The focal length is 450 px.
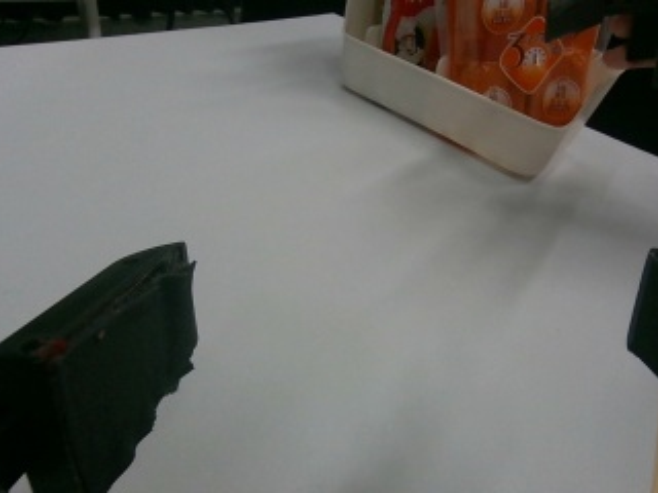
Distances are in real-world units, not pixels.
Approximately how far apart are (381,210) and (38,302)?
0.615 ft

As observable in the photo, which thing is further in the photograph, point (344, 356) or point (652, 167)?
point (652, 167)

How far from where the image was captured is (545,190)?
357 millimetres

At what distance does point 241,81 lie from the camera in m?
0.40

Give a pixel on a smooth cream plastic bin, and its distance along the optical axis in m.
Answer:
(449, 101), 0.361 m

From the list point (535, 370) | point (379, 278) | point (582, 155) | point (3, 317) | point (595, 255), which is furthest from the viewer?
point (582, 155)

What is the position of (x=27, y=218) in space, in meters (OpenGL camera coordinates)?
(-0.145, 0.013, -0.230)

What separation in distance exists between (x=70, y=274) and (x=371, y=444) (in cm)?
15.0

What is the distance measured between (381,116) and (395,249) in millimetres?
185

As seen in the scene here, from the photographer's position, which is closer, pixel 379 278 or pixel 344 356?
pixel 344 356

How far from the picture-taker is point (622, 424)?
196mm

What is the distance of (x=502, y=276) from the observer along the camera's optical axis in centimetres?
26.2

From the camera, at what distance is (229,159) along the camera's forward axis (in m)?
0.30

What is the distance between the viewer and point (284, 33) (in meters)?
0.53

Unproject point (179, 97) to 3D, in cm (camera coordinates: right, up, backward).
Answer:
(-11.4, 11.6, -35.7)

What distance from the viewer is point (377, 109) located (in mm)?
412

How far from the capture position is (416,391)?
7.54 inches

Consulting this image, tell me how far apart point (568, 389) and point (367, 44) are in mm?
319
